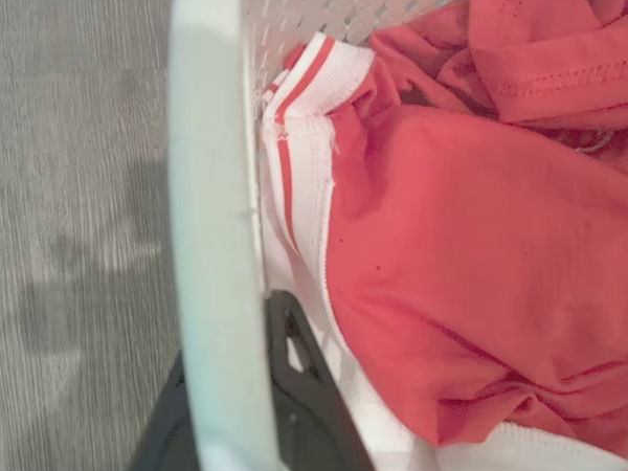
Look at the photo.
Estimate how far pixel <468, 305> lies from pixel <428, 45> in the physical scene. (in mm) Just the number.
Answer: 90
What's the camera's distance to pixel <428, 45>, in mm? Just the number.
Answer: 182
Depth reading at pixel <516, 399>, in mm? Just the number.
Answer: 181
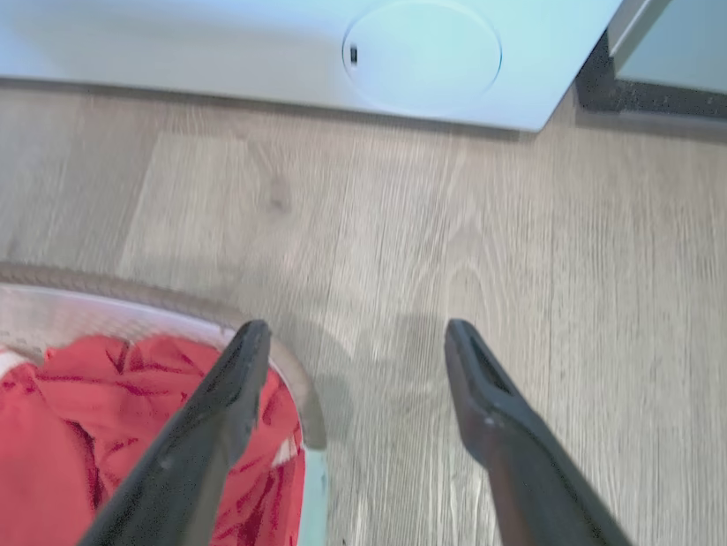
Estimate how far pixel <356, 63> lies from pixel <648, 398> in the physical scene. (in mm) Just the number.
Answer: 338
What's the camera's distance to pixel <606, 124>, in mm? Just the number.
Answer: 406
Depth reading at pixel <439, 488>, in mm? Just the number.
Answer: 325
